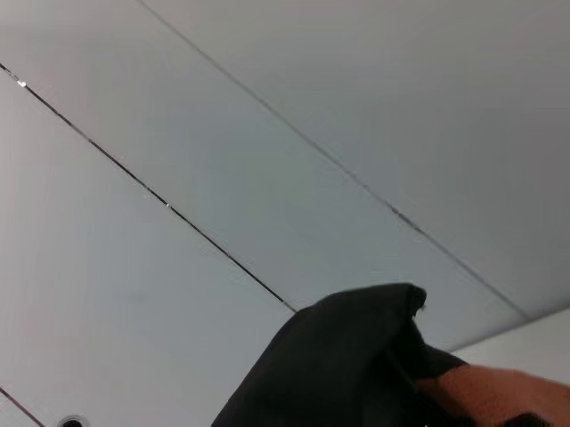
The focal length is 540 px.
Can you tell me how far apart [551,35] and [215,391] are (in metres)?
0.737

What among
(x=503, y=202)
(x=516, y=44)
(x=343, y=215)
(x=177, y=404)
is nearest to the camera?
(x=516, y=44)

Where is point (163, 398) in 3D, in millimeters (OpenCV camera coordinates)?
(-208, 300, 885)

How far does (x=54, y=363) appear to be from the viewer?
85.4 cm

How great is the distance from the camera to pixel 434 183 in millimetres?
606

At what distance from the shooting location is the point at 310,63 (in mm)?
597

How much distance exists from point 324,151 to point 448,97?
7.48 inches

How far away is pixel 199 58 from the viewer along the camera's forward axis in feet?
2.291

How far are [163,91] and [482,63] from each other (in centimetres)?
47.1

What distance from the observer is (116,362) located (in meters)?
0.885

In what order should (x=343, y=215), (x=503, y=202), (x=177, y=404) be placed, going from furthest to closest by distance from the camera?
(x=177, y=404) → (x=343, y=215) → (x=503, y=202)

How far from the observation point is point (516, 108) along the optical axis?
1.613 ft

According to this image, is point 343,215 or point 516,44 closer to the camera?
point 516,44

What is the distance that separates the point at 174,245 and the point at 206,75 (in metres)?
0.387

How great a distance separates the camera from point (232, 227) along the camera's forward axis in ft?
3.039

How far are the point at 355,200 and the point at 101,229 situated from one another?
505mm

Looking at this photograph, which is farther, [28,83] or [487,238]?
[28,83]

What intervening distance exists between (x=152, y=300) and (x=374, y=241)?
430mm

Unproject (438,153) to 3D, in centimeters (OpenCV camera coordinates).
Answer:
(15.7, -6.5, 57.5)

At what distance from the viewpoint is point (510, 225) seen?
582mm

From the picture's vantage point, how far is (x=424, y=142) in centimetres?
57.6

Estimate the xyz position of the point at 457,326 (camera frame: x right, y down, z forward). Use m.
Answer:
(0.229, 0.154, 0.746)

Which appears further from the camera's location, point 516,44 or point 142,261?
point 142,261
